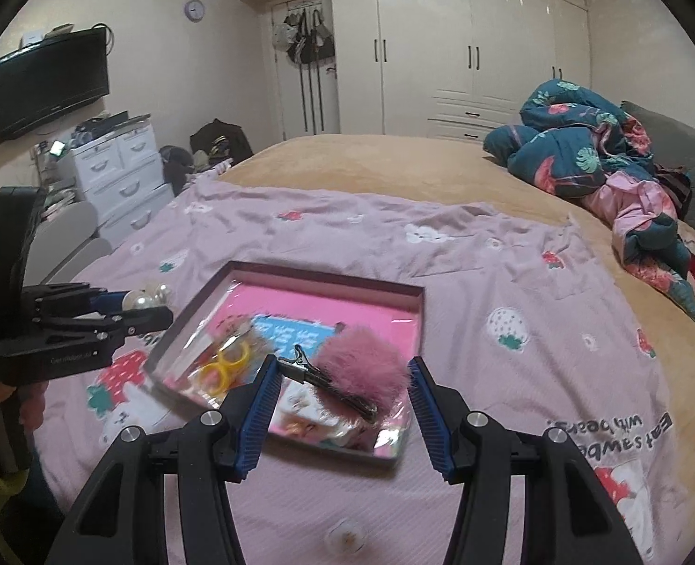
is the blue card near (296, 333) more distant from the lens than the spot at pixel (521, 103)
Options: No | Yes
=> No
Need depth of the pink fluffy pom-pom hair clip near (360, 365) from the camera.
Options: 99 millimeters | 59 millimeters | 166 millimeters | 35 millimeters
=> 99 millimeters
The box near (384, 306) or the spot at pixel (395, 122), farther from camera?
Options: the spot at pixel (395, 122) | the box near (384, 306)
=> the spot at pixel (395, 122)
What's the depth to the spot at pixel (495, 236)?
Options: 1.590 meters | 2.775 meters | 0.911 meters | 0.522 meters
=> 0.522 meters
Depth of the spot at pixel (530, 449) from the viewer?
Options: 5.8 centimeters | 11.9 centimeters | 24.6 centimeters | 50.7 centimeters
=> 5.8 centimeters
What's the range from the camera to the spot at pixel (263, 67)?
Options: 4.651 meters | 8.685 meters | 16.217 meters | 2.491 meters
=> 2.491 meters
